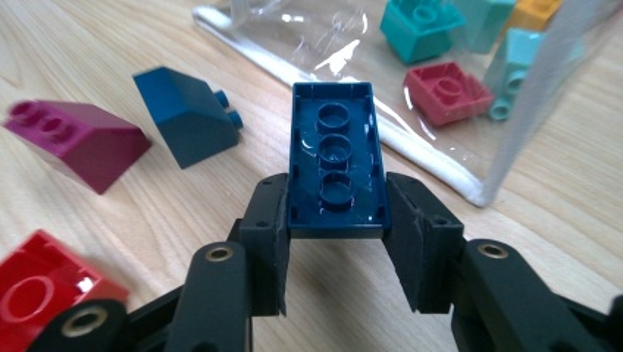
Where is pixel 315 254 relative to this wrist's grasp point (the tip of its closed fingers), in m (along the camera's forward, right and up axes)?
(0.012, -0.007, -0.024)

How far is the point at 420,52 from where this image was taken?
0.577ft

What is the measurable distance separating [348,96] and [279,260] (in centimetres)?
7.0

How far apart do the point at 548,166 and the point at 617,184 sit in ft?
0.096

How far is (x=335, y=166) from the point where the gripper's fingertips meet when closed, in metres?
0.019

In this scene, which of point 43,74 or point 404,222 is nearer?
point 404,222

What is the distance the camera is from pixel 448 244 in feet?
0.222

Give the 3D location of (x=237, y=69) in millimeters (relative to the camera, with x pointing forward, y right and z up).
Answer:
(182, -42, 61)

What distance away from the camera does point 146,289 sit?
0.382ft

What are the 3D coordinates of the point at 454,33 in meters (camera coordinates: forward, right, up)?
(0.177, 0.080, 0.080)

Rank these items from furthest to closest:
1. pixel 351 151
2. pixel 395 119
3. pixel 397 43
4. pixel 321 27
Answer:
pixel 321 27, pixel 397 43, pixel 395 119, pixel 351 151

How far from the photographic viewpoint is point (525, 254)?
12.6 centimetres

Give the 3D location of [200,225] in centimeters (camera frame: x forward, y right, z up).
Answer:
(13.0, -4.5, -2.0)

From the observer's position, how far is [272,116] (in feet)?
0.535

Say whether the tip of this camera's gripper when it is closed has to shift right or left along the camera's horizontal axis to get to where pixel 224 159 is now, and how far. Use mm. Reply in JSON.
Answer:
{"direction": "left", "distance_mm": 49}

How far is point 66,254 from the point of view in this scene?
0.099 m

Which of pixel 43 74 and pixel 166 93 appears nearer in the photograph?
pixel 166 93

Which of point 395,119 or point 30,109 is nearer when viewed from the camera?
point 30,109

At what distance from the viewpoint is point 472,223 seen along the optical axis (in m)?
0.133

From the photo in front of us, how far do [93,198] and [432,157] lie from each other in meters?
0.149

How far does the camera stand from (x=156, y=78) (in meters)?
0.132

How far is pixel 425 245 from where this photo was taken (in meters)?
0.069

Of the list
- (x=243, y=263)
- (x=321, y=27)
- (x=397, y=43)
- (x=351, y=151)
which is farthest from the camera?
(x=321, y=27)

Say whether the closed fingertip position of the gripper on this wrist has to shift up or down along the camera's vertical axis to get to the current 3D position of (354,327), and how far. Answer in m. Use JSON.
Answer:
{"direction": "down", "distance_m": 0.046}

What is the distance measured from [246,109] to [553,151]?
153 millimetres

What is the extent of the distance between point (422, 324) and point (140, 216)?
0.117m

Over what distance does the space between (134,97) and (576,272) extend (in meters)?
0.217
